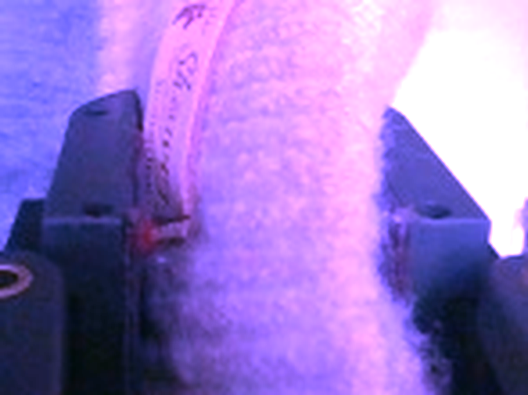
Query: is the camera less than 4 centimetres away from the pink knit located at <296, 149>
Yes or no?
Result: no
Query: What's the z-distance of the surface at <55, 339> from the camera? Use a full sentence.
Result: Along the camera's viewing axis, the surface at <55, 339> is 6.5 centimetres out.
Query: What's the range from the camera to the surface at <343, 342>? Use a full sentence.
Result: The distance from the camera to the surface at <343, 342> is 8.2 centimetres.
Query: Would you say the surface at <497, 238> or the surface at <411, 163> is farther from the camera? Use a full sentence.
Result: Seen from the camera, of the surface at <497, 238> and the surface at <411, 163> the further one is the surface at <497, 238>.
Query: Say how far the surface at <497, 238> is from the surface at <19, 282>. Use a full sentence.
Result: The segment joining the surface at <497, 238> and the surface at <19, 282> has a length of 10.1 centimetres.
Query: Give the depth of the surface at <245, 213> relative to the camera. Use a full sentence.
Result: From where the picture was taken, the surface at <245, 213> is about 8.8 centimetres away.
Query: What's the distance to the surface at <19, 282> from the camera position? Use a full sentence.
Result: From the viewpoint of this photo, the surface at <19, 282> is 7.2 centimetres away.
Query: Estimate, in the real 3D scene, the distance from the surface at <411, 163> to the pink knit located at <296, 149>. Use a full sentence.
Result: Between the surface at <411, 163> and the pink knit located at <296, 149>, the distance is 1.4 centimetres.
